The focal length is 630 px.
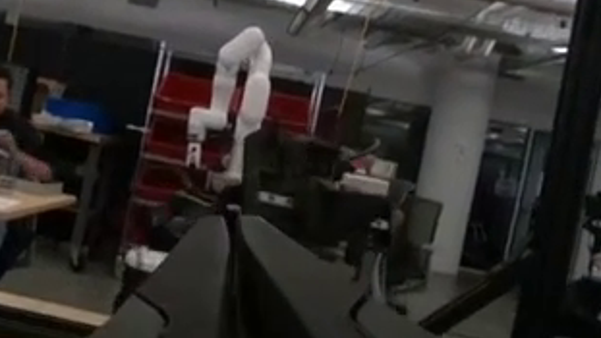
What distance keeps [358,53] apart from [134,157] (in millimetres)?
2082

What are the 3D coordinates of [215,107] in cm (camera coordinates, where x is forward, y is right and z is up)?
(277.3, -38.4, 27.6)

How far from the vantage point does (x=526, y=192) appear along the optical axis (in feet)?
18.10

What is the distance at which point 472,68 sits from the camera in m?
5.58

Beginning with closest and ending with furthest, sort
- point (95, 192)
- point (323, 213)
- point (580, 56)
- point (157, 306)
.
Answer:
point (157, 306)
point (323, 213)
point (580, 56)
point (95, 192)

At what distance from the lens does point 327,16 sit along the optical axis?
5411 millimetres

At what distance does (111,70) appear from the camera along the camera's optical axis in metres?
5.02

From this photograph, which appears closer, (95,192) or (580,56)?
(580,56)

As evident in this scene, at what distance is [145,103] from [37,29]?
1.14m

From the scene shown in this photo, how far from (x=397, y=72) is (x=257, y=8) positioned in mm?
1289

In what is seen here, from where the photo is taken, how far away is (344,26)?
543.5 cm

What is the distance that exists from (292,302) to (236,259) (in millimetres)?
26

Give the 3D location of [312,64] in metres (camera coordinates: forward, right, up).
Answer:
(5.357, 0.079, 0.881)

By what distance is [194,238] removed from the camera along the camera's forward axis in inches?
3.66

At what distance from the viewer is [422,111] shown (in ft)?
17.91

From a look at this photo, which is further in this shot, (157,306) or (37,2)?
(37,2)

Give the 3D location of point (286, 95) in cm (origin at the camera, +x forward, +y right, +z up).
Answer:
(524.5, -12.9, 61.0)

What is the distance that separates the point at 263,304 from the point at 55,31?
5.44m

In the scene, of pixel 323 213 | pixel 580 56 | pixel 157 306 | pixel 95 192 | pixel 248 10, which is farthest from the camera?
pixel 248 10

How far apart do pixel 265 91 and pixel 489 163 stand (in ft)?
10.81

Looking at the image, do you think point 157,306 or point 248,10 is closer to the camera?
point 157,306

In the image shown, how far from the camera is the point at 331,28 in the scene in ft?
17.75

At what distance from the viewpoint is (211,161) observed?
110.35 inches
